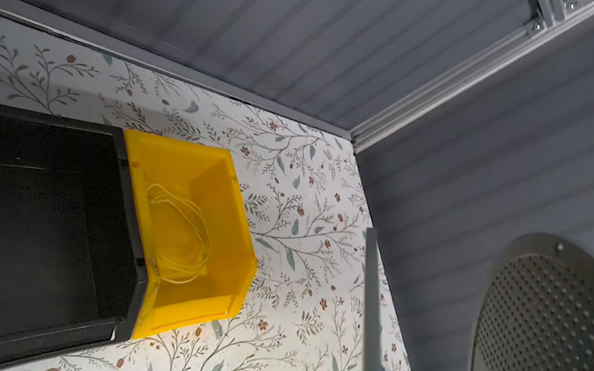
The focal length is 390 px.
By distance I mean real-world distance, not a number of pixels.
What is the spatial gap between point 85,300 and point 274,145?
36.6 centimetres

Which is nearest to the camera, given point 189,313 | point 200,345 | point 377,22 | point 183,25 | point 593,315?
point 593,315

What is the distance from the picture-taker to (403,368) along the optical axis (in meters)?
0.694

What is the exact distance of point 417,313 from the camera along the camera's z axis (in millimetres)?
785

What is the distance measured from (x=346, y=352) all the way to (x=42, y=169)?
457 millimetres

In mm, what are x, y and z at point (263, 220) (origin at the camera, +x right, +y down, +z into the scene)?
(-44, 52, 600)

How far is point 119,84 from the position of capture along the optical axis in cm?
52.3

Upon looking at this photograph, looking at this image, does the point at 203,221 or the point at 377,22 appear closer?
the point at 203,221

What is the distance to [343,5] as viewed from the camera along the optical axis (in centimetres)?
57.8

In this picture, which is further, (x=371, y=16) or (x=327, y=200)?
(x=327, y=200)

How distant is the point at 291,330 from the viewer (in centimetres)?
55.1

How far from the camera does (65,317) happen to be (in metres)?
0.381

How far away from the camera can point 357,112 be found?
0.862m

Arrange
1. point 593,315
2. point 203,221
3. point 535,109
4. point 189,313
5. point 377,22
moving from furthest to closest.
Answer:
point 535,109
point 377,22
point 203,221
point 189,313
point 593,315

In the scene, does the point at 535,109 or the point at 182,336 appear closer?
the point at 182,336

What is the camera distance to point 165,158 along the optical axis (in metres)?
0.454

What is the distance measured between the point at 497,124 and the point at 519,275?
67.5cm

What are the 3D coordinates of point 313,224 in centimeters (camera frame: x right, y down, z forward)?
(3.4, 6.5, 67.6)

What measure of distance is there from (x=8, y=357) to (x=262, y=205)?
0.343 m

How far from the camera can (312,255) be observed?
0.642 metres

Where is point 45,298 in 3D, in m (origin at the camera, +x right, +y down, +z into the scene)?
(-0.215, 0.096, 0.379)

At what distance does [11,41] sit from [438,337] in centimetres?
76.7

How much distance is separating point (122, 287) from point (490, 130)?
2.185ft
